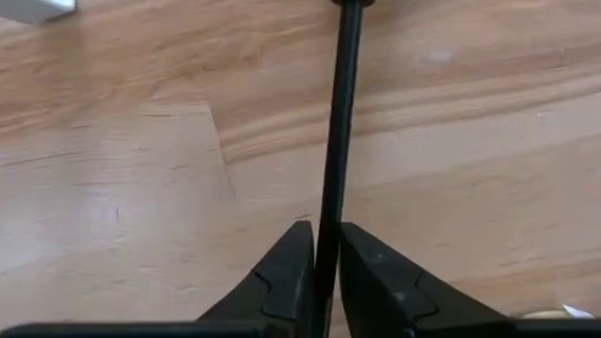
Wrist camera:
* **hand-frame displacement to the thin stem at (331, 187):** 0.001m left, then 0.015m up, then 0.000m forward
